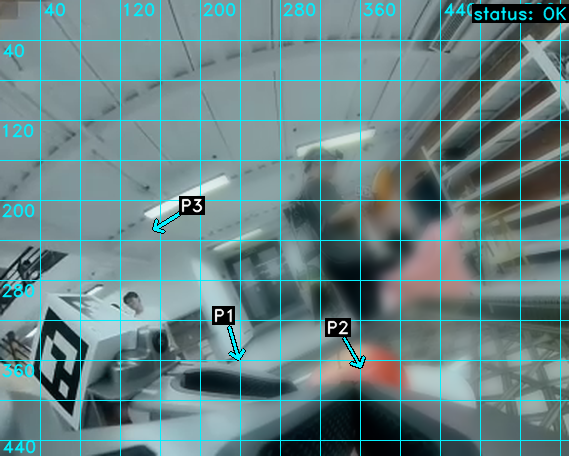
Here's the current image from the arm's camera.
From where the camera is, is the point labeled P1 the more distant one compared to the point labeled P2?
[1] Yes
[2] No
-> 1
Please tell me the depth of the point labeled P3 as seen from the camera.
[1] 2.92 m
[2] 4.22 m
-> 2
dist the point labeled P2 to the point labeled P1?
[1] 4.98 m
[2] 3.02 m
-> 1
